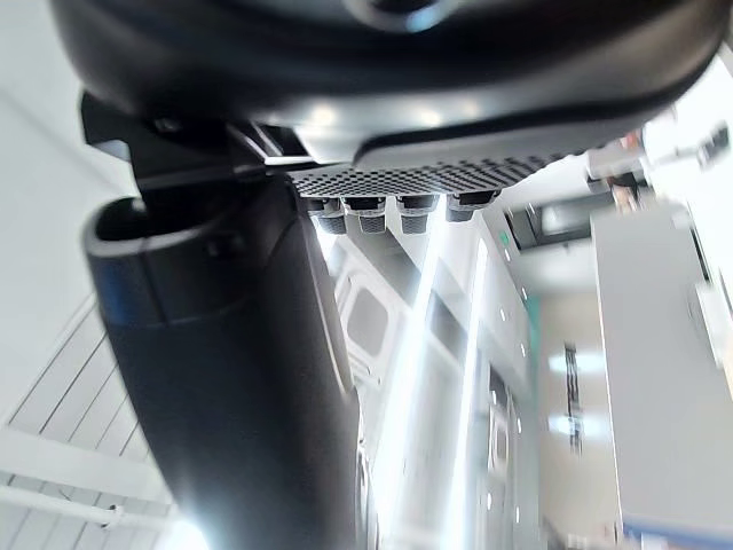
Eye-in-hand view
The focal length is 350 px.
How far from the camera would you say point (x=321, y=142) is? about 65 mm
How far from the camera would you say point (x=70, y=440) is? about 1282 mm
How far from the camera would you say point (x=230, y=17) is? about 41 mm
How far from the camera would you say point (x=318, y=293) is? about 68 mm
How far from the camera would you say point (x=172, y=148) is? about 51 mm
